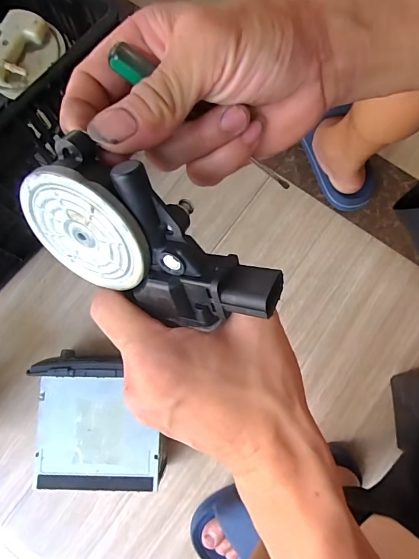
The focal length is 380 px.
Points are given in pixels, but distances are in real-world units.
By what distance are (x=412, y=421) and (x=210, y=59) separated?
0.600 metres

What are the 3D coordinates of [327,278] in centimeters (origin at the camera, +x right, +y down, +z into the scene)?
(21.8, -0.3, 71.0)

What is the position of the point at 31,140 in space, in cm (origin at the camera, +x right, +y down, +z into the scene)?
(-24.4, -19.1, 52.6)

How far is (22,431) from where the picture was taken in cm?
66.8

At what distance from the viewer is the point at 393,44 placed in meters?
0.202

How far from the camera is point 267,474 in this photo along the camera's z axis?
0.606 feet

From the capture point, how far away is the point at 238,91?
17.3 cm

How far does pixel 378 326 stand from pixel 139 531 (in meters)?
0.535

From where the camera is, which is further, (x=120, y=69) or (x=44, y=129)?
(x=44, y=129)

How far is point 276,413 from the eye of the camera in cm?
18.4

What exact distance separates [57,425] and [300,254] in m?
0.497

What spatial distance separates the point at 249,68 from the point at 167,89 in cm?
3.7

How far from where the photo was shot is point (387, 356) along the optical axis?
686mm

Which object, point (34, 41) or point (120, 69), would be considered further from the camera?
point (34, 41)

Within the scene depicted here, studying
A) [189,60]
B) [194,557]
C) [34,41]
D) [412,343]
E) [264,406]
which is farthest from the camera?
[412,343]

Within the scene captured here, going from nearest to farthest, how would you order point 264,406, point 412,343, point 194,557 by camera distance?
point 264,406
point 194,557
point 412,343

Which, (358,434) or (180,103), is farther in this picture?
(358,434)

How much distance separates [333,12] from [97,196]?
146mm

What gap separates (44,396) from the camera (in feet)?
1.825

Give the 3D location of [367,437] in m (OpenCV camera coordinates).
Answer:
(0.266, 0.266, 0.646)

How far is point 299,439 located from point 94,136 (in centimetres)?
16.7

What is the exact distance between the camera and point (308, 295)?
0.698m

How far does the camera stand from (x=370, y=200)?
2.377 feet
